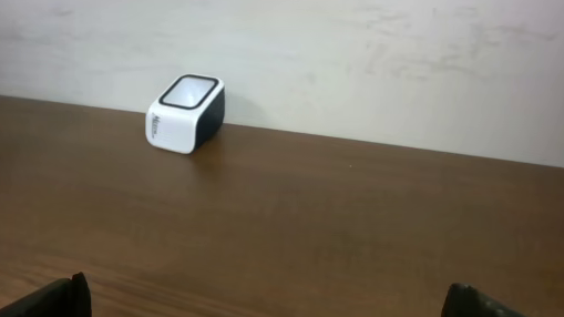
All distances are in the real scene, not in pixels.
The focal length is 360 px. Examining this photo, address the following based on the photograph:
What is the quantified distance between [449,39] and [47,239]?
22.59 inches

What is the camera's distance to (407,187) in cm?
49.7

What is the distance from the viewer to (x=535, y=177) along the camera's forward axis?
55.1 cm

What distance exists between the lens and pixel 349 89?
23.29 inches

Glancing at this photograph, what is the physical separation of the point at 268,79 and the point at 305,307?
1.322 feet

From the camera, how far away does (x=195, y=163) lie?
0.52 meters

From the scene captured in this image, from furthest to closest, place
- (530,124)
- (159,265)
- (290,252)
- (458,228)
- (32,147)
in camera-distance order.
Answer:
(530,124) > (32,147) > (458,228) > (290,252) > (159,265)

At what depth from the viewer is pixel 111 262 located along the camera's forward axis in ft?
1.08

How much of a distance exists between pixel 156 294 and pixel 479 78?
1.721ft

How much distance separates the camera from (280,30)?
57.1 centimetres

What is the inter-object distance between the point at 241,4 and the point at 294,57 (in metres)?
0.12

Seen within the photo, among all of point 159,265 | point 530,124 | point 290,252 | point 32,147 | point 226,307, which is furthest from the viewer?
point 530,124

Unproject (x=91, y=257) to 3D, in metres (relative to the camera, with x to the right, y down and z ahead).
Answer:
(-0.185, 0.096, 0.333)

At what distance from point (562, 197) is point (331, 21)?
399 mm

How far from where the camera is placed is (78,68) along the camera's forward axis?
66.7cm

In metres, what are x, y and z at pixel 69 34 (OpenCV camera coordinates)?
(-0.392, -0.228, 0.639)

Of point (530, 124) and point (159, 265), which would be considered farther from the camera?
point (530, 124)

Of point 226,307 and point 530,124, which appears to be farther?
point 530,124

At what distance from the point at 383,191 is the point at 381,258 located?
0.13m

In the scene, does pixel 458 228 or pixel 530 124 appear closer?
pixel 458 228

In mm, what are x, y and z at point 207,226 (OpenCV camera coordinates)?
(-82, 75, 391)

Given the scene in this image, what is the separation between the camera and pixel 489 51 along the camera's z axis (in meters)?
0.53

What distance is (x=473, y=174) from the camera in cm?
54.4
